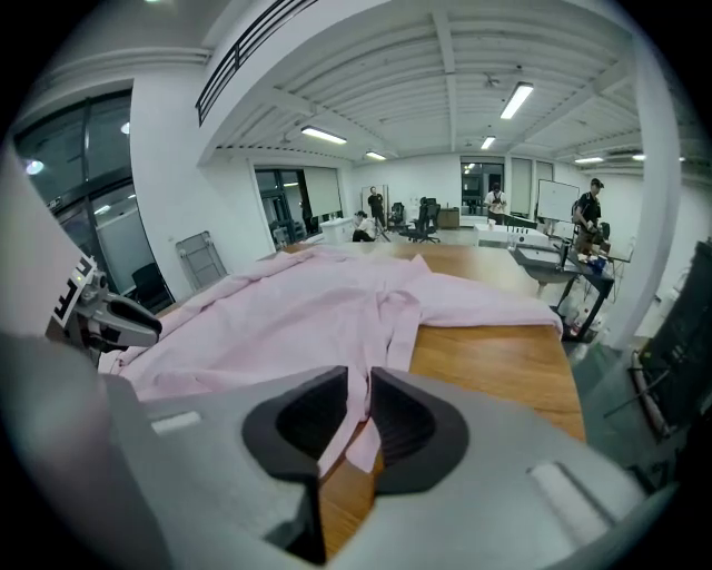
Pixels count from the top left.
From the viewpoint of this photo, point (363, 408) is 13cm away.
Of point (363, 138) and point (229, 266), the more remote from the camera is point (363, 138).
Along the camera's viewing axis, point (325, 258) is 55cm out.
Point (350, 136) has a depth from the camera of 325cm.
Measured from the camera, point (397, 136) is 345cm away.
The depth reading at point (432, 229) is 375cm.
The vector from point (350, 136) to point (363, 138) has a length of 42cm.
